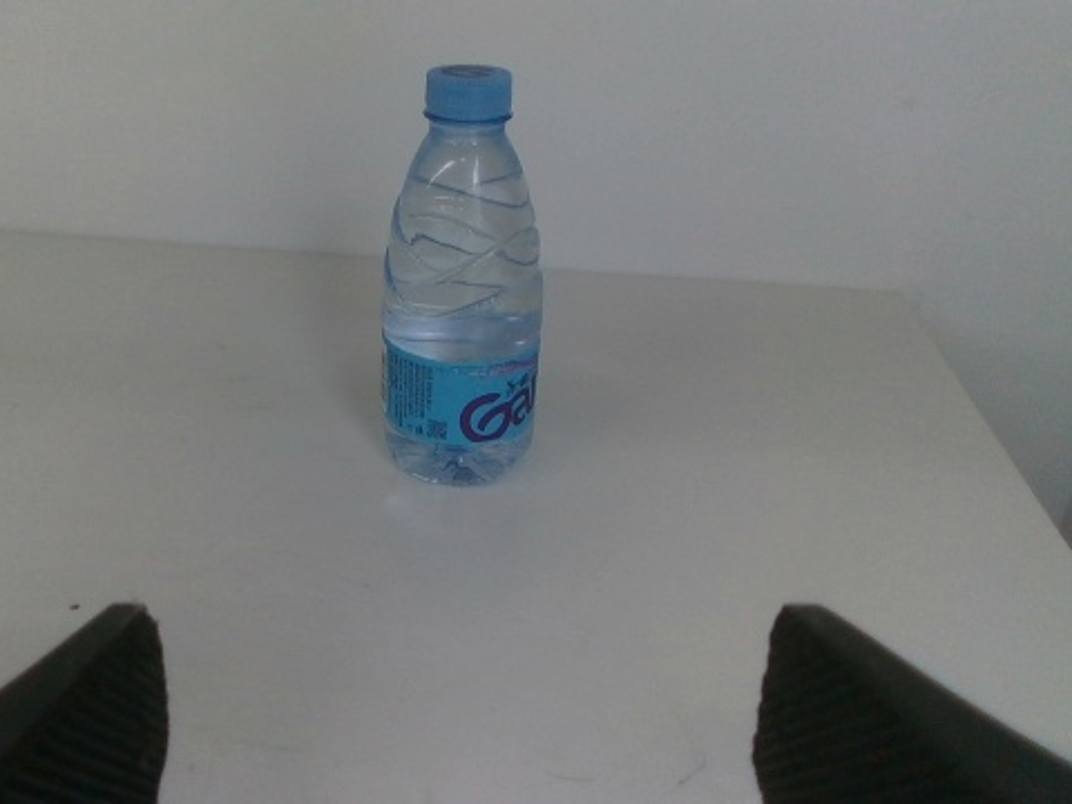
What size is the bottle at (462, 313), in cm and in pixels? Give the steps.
Actual size ≈ 16.5 cm
Endpoints: (462, 65), (462, 483)
Size in the image = 483 - 65 = 418 px
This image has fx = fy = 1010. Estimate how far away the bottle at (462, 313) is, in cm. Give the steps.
Depth = focal length × actual size / size in the image = 1010 × 16.5 / 418 = 39.9 cm
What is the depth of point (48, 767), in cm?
8.7
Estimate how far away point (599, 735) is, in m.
0.315
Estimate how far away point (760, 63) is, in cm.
56.4
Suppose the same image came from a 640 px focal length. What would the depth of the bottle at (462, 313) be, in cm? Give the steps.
Depth = focal length × actual size / size in the image = 640 × 16.5 / 418 = 25.3 cm
